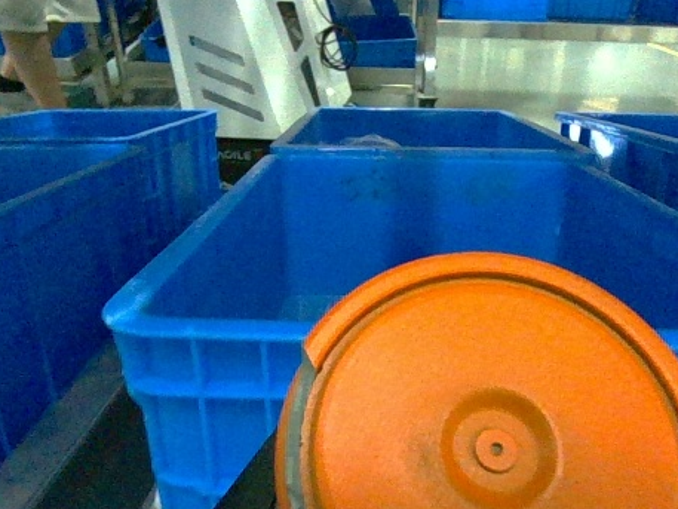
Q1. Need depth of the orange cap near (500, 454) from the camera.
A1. approx. 6.0 centimeters

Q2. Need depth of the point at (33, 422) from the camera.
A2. approx. 43.1 centimeters

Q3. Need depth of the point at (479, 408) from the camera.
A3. approx. 6.1 centimeters

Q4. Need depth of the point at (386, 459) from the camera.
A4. approx. 6.2 centimeters

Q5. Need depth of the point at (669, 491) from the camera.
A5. approx. 5.8 centimeters

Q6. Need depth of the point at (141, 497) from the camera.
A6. approx. 39.2 centimeters

